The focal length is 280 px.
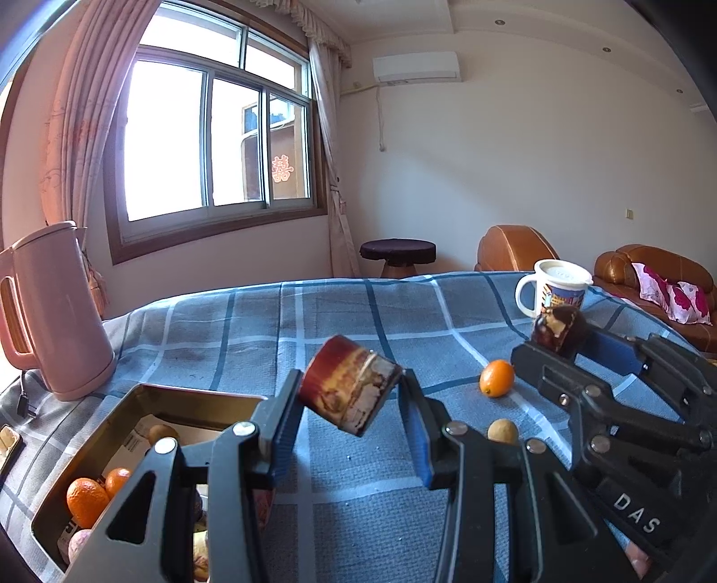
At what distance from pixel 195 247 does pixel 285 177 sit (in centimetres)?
110.1

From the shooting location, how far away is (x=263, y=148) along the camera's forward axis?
156.1cm

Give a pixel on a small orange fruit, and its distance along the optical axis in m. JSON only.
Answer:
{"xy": [496, 378], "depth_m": 0.229}

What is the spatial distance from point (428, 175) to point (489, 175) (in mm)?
555

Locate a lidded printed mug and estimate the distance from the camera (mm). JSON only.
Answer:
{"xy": [556, 292], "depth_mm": 305}

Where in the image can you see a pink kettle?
(58, 310)

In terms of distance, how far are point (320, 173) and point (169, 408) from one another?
229.4 centimetres

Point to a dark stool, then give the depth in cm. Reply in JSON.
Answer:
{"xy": [398, 251], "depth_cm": 196.7}

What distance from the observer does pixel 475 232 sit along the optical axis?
2.19m

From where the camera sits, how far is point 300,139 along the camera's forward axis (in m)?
1.98

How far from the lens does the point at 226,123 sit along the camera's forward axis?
1265 mm

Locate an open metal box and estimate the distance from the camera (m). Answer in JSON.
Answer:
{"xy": [188, 397], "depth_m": 0.197}

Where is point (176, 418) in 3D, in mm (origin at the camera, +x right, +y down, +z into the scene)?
(-169, 108, 211)

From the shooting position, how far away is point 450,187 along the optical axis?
2139mm

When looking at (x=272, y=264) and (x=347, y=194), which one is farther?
(x=347, y=194)

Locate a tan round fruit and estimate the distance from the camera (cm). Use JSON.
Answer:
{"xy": [503, 432], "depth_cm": 17.2}

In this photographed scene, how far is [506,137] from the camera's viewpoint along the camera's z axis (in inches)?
69.64

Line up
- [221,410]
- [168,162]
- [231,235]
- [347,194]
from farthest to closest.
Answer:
[347,194] → [231,235] → [168,162] → [221,410]

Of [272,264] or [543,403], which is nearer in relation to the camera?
[543,403]

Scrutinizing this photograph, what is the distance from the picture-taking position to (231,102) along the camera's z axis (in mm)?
1236

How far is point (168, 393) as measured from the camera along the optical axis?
0.646ft

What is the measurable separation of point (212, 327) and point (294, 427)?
30.9 centimetres

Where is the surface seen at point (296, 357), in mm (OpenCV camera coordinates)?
(-61, 57, 303)
